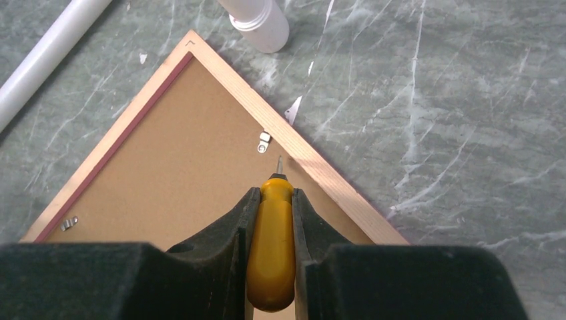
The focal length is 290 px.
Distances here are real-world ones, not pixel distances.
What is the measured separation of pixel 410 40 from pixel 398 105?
4.9 centimetres

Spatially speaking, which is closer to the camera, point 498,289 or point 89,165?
point 498,289

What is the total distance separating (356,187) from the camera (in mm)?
209

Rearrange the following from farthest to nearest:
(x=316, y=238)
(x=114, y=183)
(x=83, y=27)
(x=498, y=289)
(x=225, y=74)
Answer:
(x=83, y=27)
(x=114, y=183)
(x=225, y=74)
(x=316, y=238)
(x=498, y=289)

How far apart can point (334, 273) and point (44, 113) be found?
1.401 feet

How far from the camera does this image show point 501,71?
0.19 meters

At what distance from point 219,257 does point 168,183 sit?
0.681ft

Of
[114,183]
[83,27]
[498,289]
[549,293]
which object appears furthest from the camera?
[83,27]

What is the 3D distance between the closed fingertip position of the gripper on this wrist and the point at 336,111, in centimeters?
10.0

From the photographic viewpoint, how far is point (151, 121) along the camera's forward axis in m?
0.27

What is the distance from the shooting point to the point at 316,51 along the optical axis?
232 mm

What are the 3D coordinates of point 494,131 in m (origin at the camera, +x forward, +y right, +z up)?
(0.185, 0.133, 0.017)

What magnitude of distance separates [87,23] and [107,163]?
16.4 cm

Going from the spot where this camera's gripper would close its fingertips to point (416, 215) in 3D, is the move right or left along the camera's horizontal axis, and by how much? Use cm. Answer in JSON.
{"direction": "right", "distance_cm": 9.2}

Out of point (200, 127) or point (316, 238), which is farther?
point (200, 127)

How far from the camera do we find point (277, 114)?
0.708 ft

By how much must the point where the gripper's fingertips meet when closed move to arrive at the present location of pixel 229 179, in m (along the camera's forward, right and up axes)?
(0.084, -0.042, 0.002)

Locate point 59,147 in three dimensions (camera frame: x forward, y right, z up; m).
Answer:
(0.321, -0.257, 0.012)

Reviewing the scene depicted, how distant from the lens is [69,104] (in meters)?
0.32

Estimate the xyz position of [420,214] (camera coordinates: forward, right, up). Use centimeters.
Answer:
(19.3, 8.8, -3.7)

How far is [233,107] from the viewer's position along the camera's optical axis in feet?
0.79

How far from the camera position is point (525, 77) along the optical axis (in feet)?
0.60

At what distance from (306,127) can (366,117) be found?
4.5 cm

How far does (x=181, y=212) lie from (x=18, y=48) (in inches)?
13.65

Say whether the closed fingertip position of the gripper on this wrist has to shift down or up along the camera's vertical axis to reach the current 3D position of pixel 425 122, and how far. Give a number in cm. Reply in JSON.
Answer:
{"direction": "up", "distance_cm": 4.4}

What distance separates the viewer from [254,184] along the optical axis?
0.744ft

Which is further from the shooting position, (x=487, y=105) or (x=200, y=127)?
(x=200, y=127)
